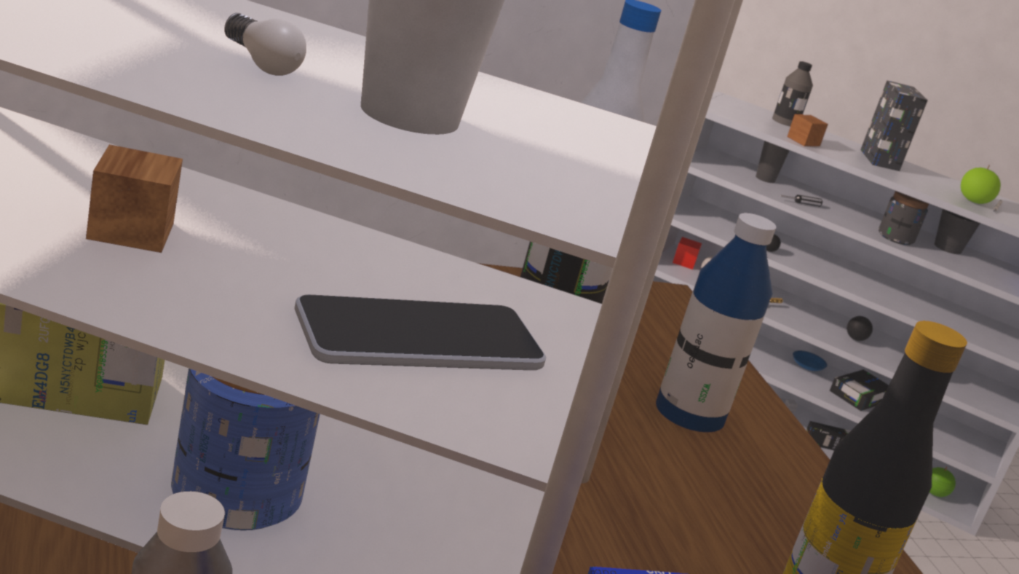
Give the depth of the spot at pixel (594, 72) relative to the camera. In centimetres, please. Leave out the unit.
134.3
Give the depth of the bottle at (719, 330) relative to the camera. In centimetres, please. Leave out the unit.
99.5
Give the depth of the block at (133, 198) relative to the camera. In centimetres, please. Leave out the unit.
76.8
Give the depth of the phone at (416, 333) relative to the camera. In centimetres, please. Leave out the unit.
75.3
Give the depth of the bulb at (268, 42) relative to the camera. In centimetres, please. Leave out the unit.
70.4
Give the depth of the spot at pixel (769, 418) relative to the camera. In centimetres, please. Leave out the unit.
108.5
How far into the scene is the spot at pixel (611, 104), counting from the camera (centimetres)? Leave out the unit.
101.8
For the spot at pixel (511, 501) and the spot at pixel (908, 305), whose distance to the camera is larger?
spot at pixel (908, 305)
